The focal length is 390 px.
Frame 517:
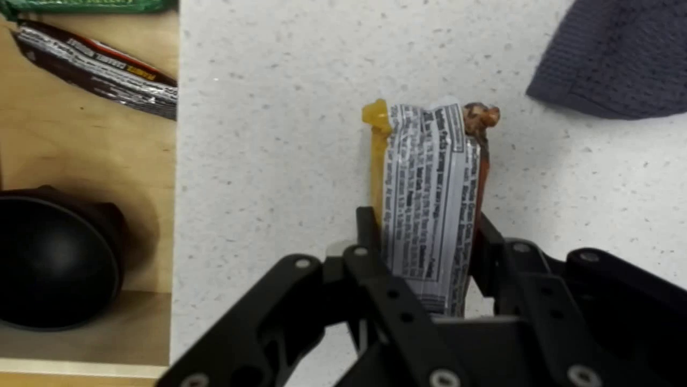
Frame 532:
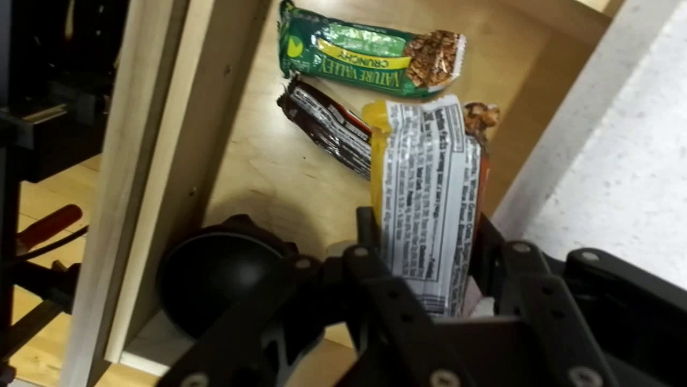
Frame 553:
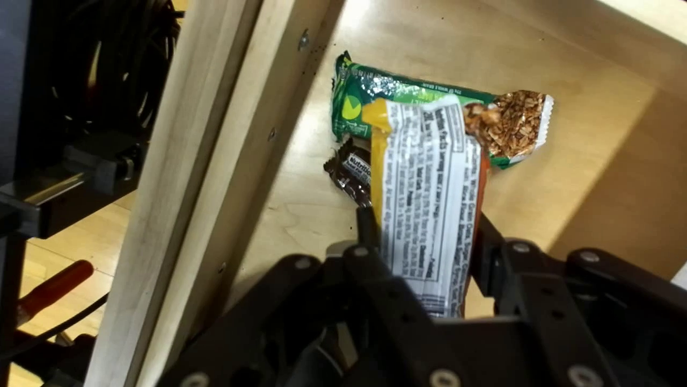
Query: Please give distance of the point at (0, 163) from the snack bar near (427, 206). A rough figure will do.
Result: I'd say 8 in.
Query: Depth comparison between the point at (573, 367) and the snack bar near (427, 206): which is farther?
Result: The snack bar near (427, 206) sits farther back.
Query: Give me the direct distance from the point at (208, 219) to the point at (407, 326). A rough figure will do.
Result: They're about 5 in apart.
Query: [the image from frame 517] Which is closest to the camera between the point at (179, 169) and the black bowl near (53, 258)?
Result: It looks like the point at (179, 169) is nearer.
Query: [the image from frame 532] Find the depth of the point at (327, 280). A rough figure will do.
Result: I'd estimate 5 in.
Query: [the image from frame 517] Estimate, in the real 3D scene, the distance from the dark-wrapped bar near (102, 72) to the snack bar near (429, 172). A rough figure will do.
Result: Somewhere around 10 in.
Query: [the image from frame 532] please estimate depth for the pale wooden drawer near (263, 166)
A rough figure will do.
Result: Close to 13 in.
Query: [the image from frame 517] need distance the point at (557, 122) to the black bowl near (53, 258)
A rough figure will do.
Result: Somewhere around 16 in.
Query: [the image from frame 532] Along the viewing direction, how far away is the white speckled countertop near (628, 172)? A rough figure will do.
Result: Roughly 7 in from the viewpoint.
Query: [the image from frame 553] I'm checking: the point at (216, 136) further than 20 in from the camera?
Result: No.
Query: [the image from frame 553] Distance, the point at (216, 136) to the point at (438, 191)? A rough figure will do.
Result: About 4 in apart.
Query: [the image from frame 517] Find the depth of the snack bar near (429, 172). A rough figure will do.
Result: Its depth is about 5 in.
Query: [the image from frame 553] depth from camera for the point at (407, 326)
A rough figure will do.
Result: Its depth is about 3 in.
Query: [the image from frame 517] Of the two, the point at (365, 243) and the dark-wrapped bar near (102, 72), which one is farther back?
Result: Looks like the dark-wrapped bar near (102, 72).
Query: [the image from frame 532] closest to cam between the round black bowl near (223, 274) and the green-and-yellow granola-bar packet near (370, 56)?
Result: Should be the green-and-yellow granola-bar packet.
